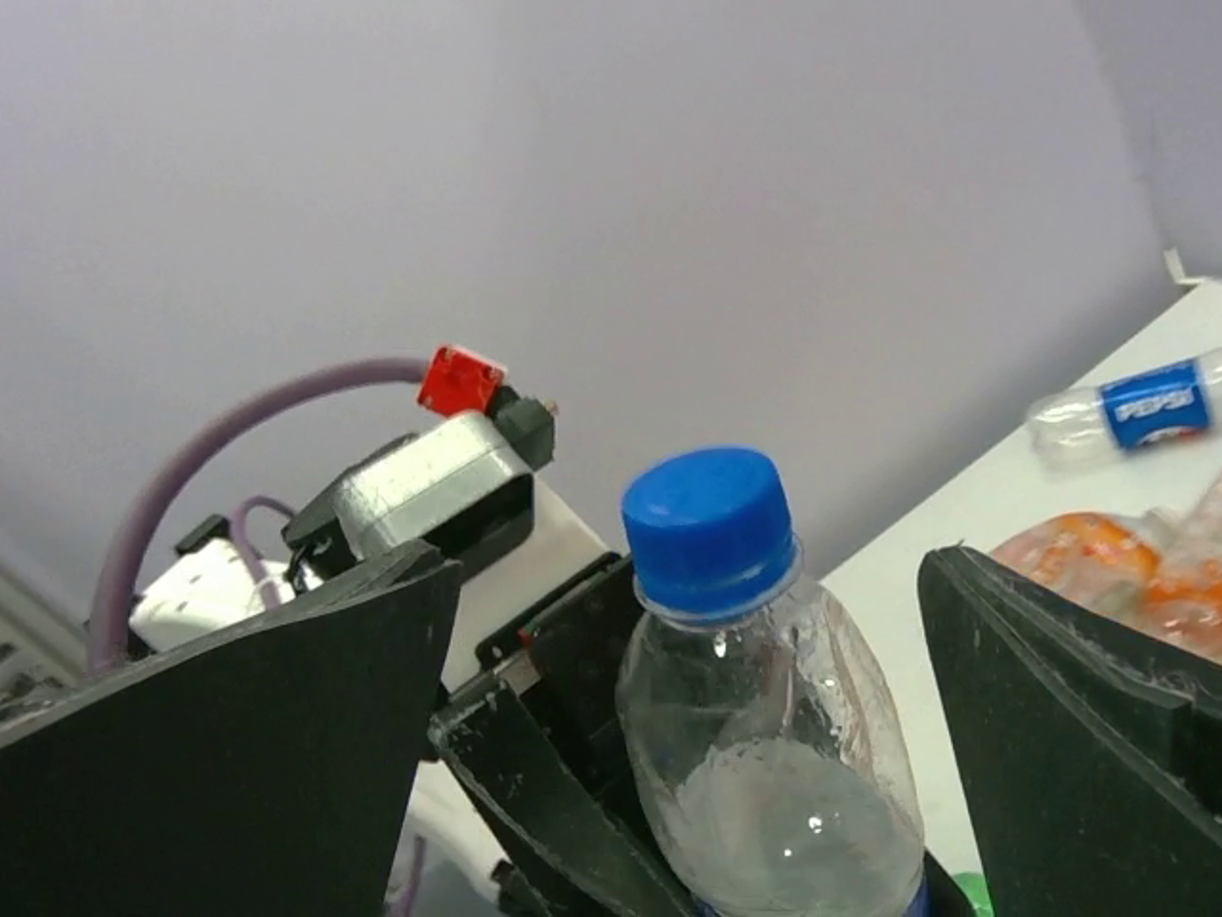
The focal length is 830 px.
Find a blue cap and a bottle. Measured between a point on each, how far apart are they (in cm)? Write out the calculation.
Blue cap: at (705, 505), depth ~ 14.1 cm
Bottle: at (757, 705), depth ~ 15.1 cm
Difference across the image ~ 3.8 cm
Depth difference = 15.1 - 14.1 = 1.0 cm
Total distance = sqrt(difference across the image**2 + depth difference**2) = sqrt(3.8**2 + 1.0**2) = 3.9 cm
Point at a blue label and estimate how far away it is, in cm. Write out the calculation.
Position in the image: (1156, 405)
Edges: (1146, 373), (1164, 438)
Apparent size = sqrt((1164 - 1146)**2 + (438 - 373)**2) = 67 px
Actual size ~ 5.5 cm
Distance from the camera = focal length * actual size / apparent size = 830 * 5.5 / 67 = 68.1 cm
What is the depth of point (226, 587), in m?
0.441
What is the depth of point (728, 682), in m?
0.151
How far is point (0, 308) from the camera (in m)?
0.589
